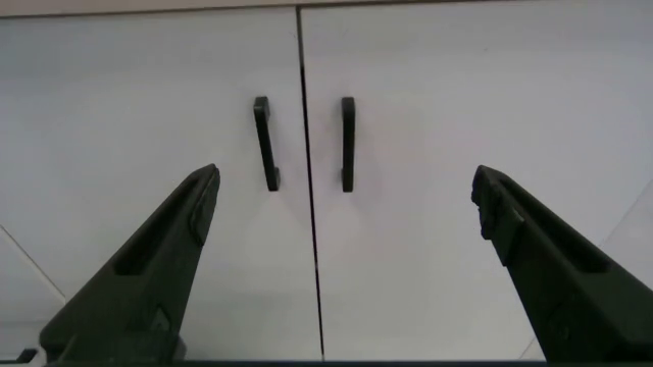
viewer distance to pixel [130, 226]: 0.385 metres
depth to pixel [554, 204]: 0.376 metres
direct distance pixel [130, 226]–pixel [554, 204]: 0.489 metres
